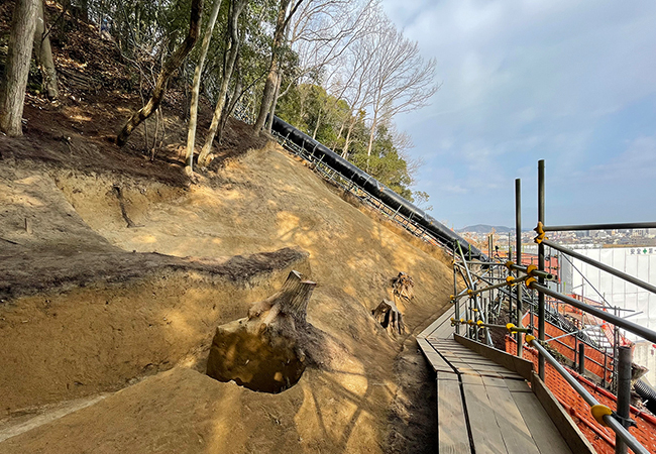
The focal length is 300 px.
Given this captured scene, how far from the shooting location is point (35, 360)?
2.57m

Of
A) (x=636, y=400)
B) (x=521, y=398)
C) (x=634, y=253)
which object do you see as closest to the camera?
(x=521, y=398)

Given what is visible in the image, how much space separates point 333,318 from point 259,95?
21062 millimetres

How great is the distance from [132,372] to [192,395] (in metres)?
0.97

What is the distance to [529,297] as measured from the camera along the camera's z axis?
31.6 feet

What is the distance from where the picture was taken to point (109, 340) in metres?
3.01

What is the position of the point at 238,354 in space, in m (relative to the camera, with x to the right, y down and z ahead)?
(-1.00, 1.43, 3.37)

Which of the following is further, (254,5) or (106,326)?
(254,5)

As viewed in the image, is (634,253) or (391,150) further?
(391,150)

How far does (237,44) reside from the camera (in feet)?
29.1

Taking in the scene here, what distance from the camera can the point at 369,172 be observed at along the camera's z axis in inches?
1036

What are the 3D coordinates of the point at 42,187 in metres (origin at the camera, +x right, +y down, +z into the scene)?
(-4.75, -0.66, 5.00)

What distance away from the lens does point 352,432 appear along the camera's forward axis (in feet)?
9.39

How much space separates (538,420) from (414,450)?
120 centimetres

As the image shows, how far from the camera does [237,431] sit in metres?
2.42

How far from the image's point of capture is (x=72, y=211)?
15.9 ft

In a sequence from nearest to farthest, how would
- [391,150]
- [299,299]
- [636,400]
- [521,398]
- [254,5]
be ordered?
[521,398] → [299,299] → [636,400] → [254,5] → [391,150]

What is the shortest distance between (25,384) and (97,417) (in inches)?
33.0

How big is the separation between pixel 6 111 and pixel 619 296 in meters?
36.1

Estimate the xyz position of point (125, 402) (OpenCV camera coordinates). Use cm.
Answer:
(-163, 141, 241)

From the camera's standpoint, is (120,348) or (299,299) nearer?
(120,348)

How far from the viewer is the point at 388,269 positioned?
12281 millimetres

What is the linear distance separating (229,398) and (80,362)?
1470 mm
